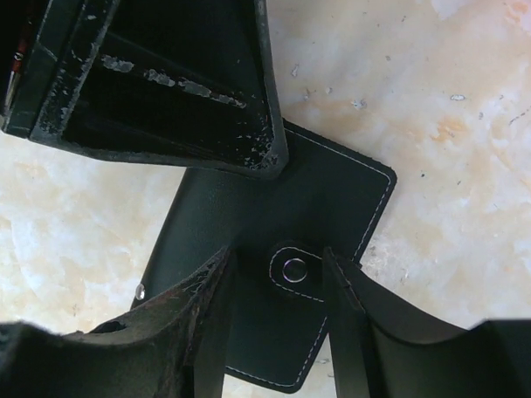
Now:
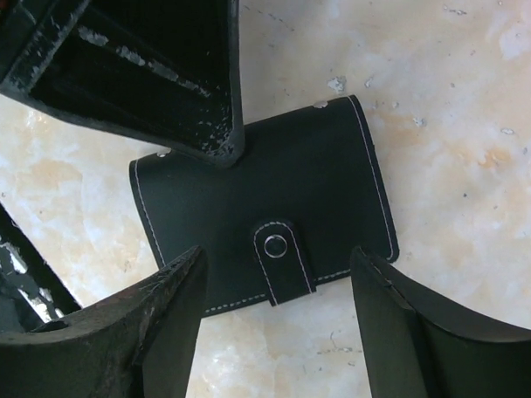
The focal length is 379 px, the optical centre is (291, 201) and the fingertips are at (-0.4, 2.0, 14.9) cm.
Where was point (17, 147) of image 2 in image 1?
out of view
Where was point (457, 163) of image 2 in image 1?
[408, 142]
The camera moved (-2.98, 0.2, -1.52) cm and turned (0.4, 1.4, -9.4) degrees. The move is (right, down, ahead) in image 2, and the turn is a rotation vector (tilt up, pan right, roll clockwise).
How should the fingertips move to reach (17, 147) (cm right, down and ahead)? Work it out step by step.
Same point in image 1: out of view, so can't triangulate
Depth ~ 17.7 cm
Right of the camera ~ -13.0 cm
Down from the camera ~ -2.5 cm
From the fingertips = (right, down, depth) - fingertips = (-13.0, -2.5, 17.7) - (-0.4, 2.0, 14.9) = (-12.6, -4.5, 2.8) cm
Would closing now pinch that exact spot? no
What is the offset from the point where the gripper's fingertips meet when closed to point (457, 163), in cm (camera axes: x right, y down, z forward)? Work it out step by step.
Same point in image 1: (408, 142)
Lens distortion: small
Corrected for the turn = (408, 142) rotated by (-0.4, -1.4, 9.4) degrees = (406, 164)
Shift in x = 406 - 457 = -51 px
Pixels from centre = 406 - 291 = 115 px
Depth = (focal length * move right - pixels from centre * move ahead) / shift = (379 * (-2.98) - 115 * (-1.52)) / (-51) = (-1129.42 - (-174.8)) / (-51) = -954.62 / (-51) = 18.7 cm
Right of the camera = (x - centre x) * depth / focal length = (457 - 291) * 18.7 / 379 = 8.2 cm
Down from the camera = (y - centre y) * depth / focal length = (163 - 201) * 18.7 / 379 = -1.9 cm
From the fingertips = (right, down, depth) - fingertips = (8.2, -1.9, 18.7) - (-0.4, 2.0, 14.9) = (8.6, -3.9, 3.8) cm
Would closing now pinch that exact spot? no
